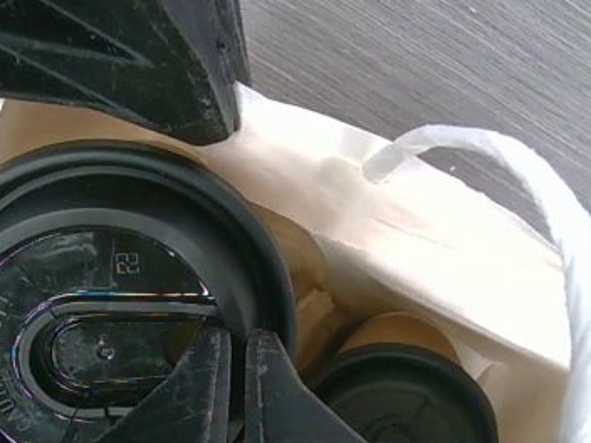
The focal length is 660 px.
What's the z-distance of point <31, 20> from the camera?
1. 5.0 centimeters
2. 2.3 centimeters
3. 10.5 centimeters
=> 3
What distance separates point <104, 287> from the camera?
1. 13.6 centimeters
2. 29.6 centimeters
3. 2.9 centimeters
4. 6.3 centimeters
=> 1
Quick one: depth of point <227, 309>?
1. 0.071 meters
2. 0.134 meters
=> 2
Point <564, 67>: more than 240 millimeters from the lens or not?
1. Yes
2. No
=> 1
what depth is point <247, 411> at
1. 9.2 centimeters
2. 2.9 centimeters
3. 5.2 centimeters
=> 1
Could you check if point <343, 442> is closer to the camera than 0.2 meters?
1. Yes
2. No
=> 1
